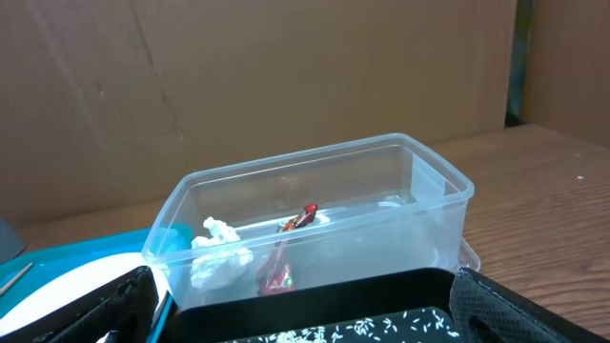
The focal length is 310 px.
Prompt: Need depth of the point at <281, 60> from the camera. A rough figure will do.
Response: ~0.55 m.

Prompt: Need to know if the point at <117, 19> is further from the camera than the point at <362, 228>. (yes/no)
Response: Yes.

Prompt: Measure the point at <281, 60> to the point at <362, 228>, straight line. A rough figure will do.
Response: ~0.38 m.

Prompt: Checking: how far is the point at <355, 118> from my camera right now? A rough figure will do.
Response: ~0.61 m.

